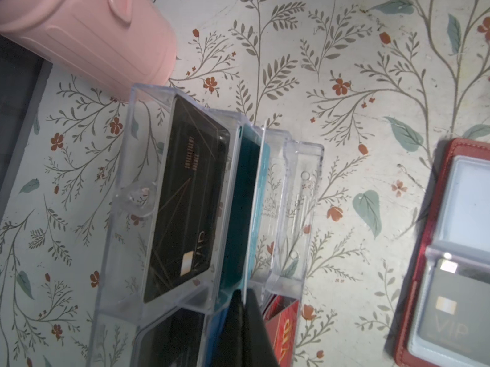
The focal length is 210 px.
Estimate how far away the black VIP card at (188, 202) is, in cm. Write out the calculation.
True size ≈ 8.6 cm
Edge pixels: (176, 285), (202, 112)
Apparent size = √((202 - 176)² + (285 - 112)²) = 175 px
Distance from the camera = focal length × true size / apparent size = 210 × 8.6 / 175 = 10.3 cm
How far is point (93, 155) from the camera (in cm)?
21.7
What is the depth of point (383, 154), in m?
0.161
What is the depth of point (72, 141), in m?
0.223
